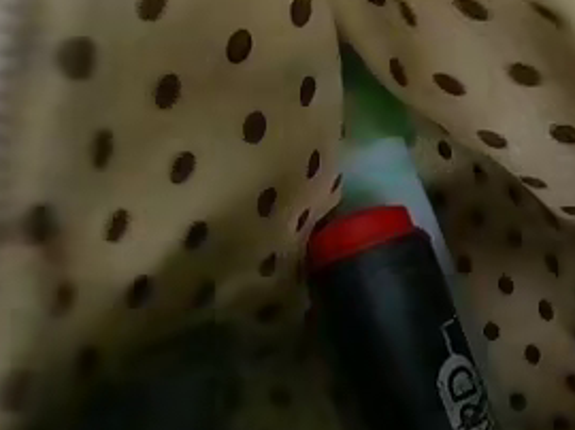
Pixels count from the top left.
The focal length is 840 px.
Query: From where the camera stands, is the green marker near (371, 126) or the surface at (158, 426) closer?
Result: The surface at (158, 426)
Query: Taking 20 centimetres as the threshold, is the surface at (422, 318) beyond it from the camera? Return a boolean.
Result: False
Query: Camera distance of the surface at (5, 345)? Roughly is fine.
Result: 7 centimetres
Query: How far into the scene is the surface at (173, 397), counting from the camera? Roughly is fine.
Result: 8 centimetres
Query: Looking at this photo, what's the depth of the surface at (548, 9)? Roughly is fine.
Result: 8 centimetres
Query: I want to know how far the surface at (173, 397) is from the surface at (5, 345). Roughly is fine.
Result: 2 centimetres
